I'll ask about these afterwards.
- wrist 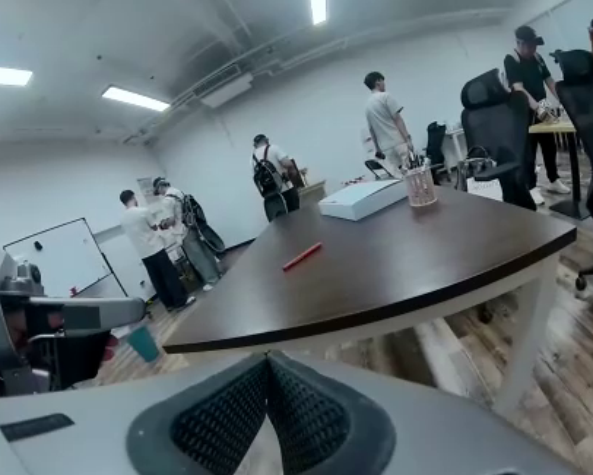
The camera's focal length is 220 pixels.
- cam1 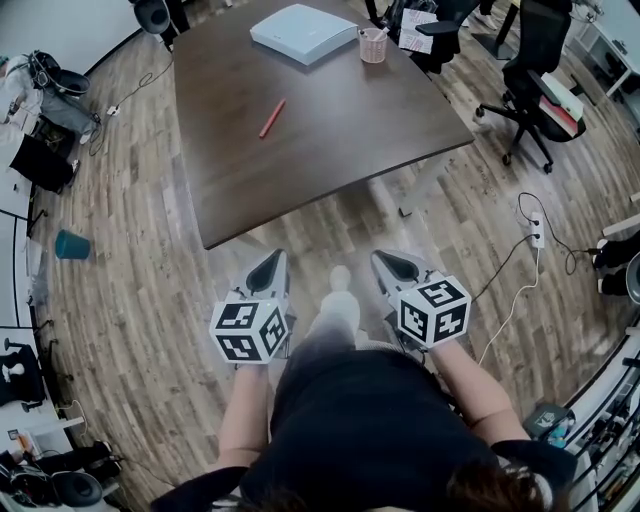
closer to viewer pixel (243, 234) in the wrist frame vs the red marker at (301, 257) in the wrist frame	The red marker at (301, 257) in the wrist frame
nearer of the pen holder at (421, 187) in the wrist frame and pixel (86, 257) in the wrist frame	The pen holder at (421, 187) in the wrist frame
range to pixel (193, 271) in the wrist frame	3.53 m
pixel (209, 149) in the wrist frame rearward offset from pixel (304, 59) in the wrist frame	1.02 m
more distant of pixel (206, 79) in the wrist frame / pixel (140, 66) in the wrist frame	Pixel (206, 79) in the wrist frame
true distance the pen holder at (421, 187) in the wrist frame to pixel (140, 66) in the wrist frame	3.87 m
